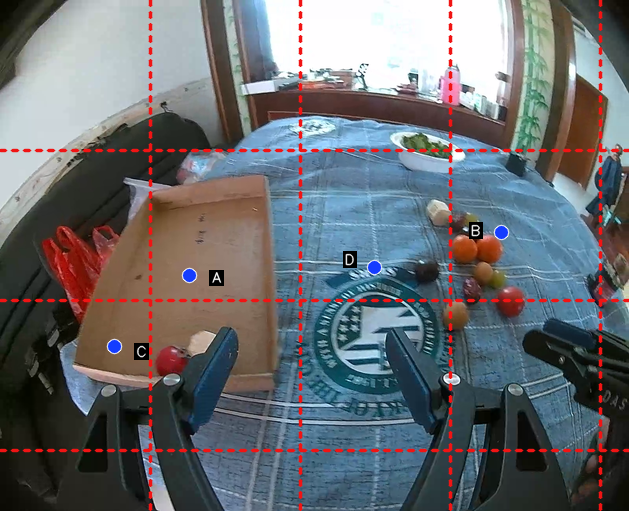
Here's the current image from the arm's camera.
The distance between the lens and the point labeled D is 26cm.
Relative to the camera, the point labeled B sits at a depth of 28cm.
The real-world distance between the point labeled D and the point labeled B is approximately 23cm.
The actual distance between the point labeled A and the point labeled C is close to 12cm.
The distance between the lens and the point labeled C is 18cm.
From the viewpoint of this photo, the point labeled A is 25cm away.
